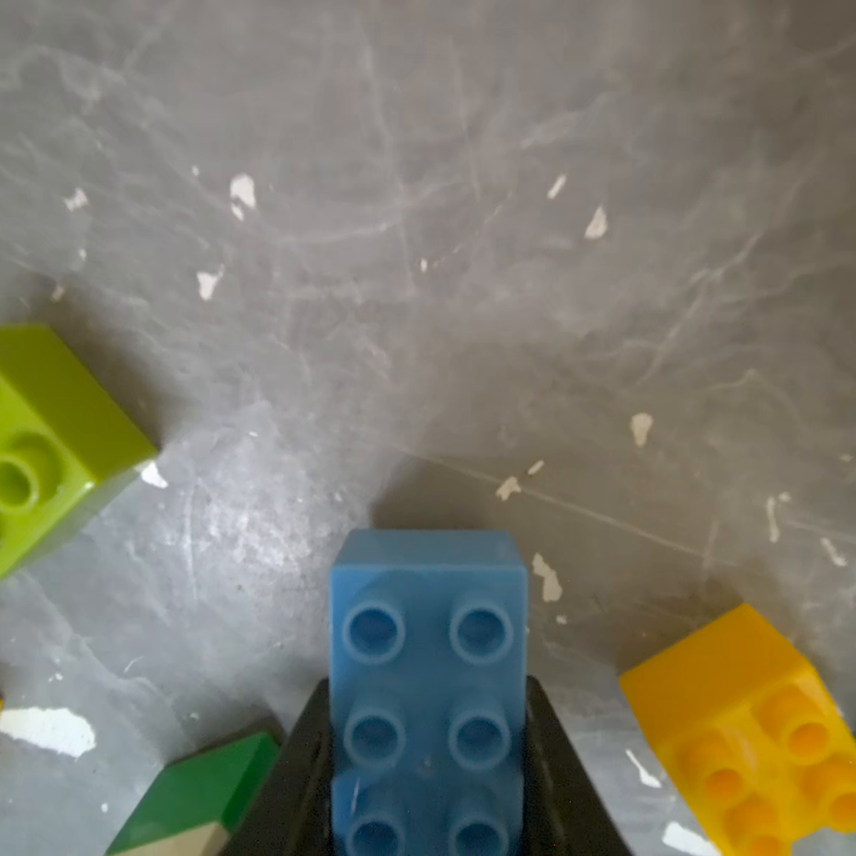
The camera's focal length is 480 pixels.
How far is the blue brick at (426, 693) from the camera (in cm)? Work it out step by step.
True span ≈ 3.1 cm
Endpoints: (330, 693), (523, 693)
Span in pixels = 523 − 330 = 193 px
Depth = focal length × true span / span in pixels = 480 × 3.1 / 193 = 7.7 cm
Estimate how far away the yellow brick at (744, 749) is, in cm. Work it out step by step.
True span ≈ 3.1 cm
Endpoints: (678, 788), (831, 699)
Span in pixels = √((831 − 678)² + (788 − 699)²) = 177 px
Depth = focal length × true span / span in pixels = 480 × 3.1 / 177 = 8.4 cm
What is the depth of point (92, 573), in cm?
10.8
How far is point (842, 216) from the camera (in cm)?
9.1
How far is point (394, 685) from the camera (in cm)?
7.7
